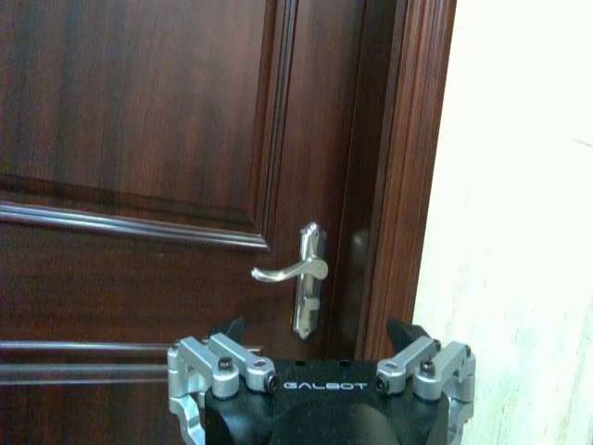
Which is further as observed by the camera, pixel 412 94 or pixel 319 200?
pixel 319 200

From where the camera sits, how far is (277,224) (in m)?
0.484

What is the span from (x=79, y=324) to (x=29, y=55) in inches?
10.45

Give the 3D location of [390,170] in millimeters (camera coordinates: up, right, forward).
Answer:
(56, 124, 426)

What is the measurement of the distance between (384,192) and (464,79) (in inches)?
6.97

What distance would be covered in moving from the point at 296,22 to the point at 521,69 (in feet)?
1.171

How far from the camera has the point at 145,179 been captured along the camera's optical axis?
0.423m

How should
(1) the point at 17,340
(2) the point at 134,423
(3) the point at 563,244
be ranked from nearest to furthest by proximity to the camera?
(1) the point at 17,340
(2) the point at 134,423
(3) the point at 563,244

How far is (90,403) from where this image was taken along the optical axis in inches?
16.89

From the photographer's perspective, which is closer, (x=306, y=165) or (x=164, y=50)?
(x=164, y=50)

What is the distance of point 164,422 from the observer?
46.1 centimetres

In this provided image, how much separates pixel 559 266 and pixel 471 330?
0.645 feet

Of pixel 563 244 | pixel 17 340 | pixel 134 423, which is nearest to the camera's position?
pixel 17 340

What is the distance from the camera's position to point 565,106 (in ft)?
1.666

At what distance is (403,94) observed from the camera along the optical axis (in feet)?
1.371

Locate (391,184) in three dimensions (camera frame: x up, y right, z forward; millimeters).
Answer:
(41, 125, 424)

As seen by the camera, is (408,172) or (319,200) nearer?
(408,172)

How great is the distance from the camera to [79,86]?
389 millimetres

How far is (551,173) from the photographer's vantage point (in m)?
0.512

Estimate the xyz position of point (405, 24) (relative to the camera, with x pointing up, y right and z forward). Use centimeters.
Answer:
(20.6, 14.2, 41.9)

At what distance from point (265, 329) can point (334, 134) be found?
26.4cm

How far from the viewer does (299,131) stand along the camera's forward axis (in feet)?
1.572

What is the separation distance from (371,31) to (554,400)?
60.1 cm
